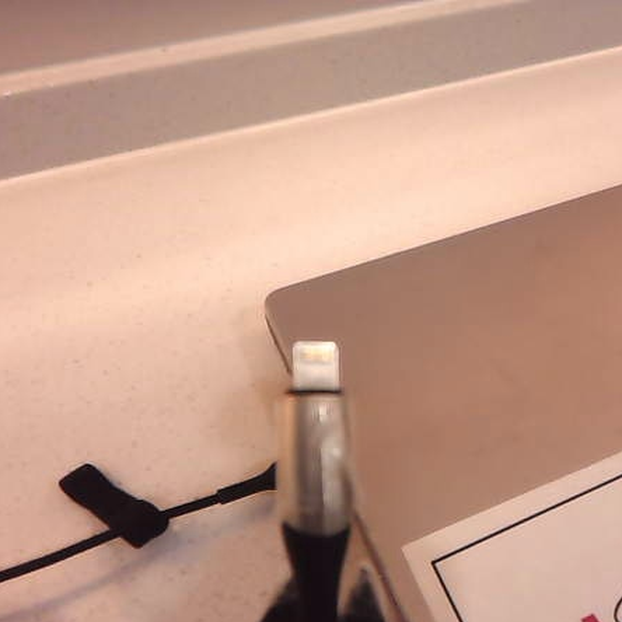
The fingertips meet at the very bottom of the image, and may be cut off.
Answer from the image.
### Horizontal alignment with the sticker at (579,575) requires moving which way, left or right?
right

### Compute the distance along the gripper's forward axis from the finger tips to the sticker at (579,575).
approximately 7.7 centimetres

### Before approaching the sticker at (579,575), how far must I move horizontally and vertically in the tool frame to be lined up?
6.8 centimetres to the right, 8.5 centimetres down

